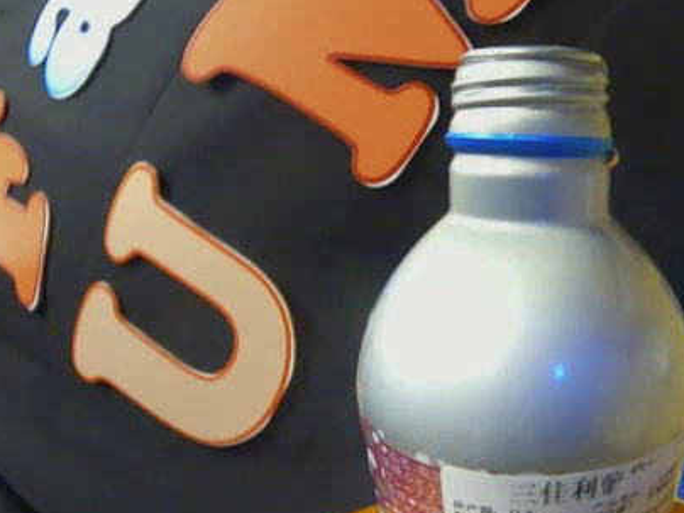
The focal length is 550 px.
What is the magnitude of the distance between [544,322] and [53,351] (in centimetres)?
73.1

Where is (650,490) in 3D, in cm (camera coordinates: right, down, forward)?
(5.0, 4.6, 7.3)

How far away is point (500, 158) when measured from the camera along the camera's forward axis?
0.270 feet

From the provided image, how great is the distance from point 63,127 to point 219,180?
10.56 inches

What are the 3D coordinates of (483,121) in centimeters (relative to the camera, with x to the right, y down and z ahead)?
(2.2, -2.5, 8.4)

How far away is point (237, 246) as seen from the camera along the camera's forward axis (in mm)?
564

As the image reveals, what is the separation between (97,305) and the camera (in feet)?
2.02

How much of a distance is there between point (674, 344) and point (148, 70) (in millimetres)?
659

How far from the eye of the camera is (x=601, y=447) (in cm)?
6.8

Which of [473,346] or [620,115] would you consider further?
[620,115]

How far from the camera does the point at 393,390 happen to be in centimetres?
8.4

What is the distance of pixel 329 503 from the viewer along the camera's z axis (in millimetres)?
561

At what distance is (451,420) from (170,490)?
2.198 feet

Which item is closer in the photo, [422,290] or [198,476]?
[422,290]

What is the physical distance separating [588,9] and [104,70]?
57.6 centimetres

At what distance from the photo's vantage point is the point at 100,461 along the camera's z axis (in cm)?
64.8

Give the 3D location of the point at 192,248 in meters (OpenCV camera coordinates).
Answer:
(-0.164, -0.011, 0.573)

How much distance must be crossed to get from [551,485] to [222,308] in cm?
52.4

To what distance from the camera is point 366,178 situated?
521mm

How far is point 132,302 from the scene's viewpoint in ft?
1.98

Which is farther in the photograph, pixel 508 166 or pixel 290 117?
pixel 290 117
